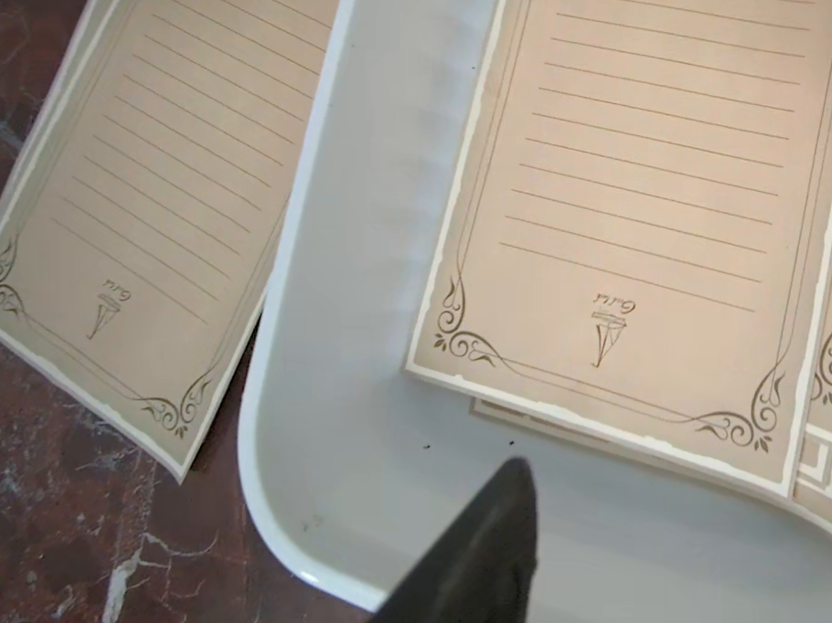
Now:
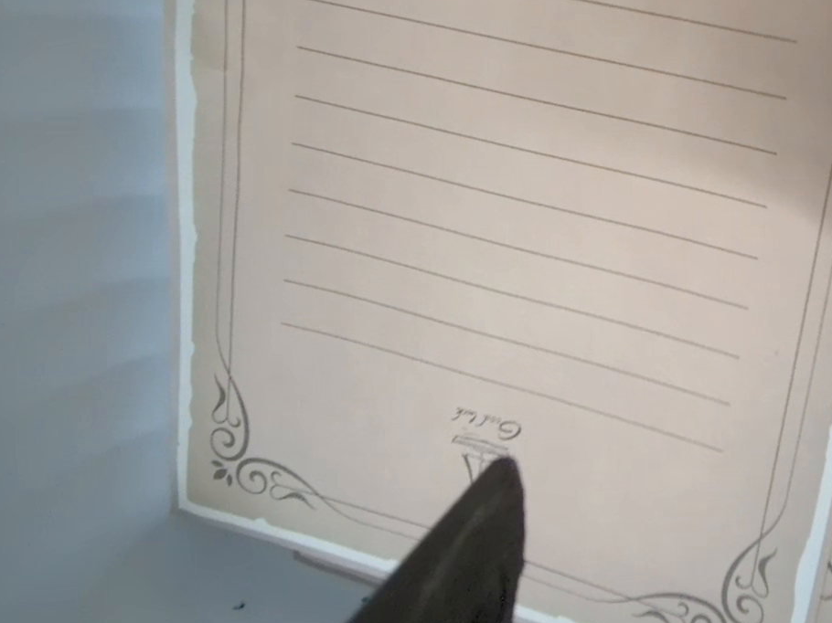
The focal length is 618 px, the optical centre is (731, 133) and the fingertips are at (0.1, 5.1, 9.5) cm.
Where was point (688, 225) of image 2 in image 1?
[741, 178]
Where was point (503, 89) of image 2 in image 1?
[647, 108]
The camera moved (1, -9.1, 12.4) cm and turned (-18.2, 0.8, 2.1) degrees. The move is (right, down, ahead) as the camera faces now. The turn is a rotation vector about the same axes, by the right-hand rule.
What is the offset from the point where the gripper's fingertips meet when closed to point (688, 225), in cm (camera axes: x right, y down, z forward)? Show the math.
In image 1: (741, 178)
Lens distortion: small
With the camera's turn undone = (741, 178) rotated by (18.2, -0.8, -2.1) degrees = (730, -22)
Shift in y = -22 - 225 = -247 px
Pixels from centre = -22 - 133 = -155 px
Depth = (focal length · move down - pixels from centre · move ahead) / shift = (618 · (-9.1) - (-155) · 12.4) / (-247) = (-5623.8 - (-1922)) / (-247) = -3701.8 / (-247) = 15.0 cm
Right of the camera = (x - centre x) · depth / focal length = (688 - 731) · 15.0 / 618 = -1.0 cm
Down from the camera = (y - centre y) · depth / focal length = (225 - 133) · 15.0 / 618 = 2.2 cm
Offset = (right, down, depth) - fingertips = (-1.0, 2.2, 15.0) - (0.1, 5.1, 9.5) = (-1.1, -2.9, 5.5) cm
Is that point where the fingertips would close? no
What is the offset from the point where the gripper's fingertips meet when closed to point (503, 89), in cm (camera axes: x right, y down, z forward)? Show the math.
In image 1: (647, 108)
Lens distortion: small
With the camera's turn undone = (647, 108) rotated by (18.2, -0.8, -2.1) degrees = (628, -95)
Shift in y = -95 - 89 = -184 px
Pixels from centre = -95 - 133 = -228 px
Depth = (focal length · move down - pixels from centre · move ahead) / shift = (618 · (-9.1) - (-228) · 12.4) / (-184) = (-5623.8 - (-2827.2)) / (-184) = -2796.6 / (-184) = 15.2 cm
Right of the camera = (x - centre x) · depth / focal length = (503 - 731) · 15.2 / 618 = -5.6 cm
Down from the camera = (y - centre y) · depth / focal length = (89 - 133) · 15.2 / 618 = -1.1 cm
Offset = (right, down, depth) - fingertips = (-5.6, -1.1, 15.2) - (0.1, 5.1, 9.5) = (-5.7, -6.2, 5.7) cm
Is that point where the fingertips would close? no
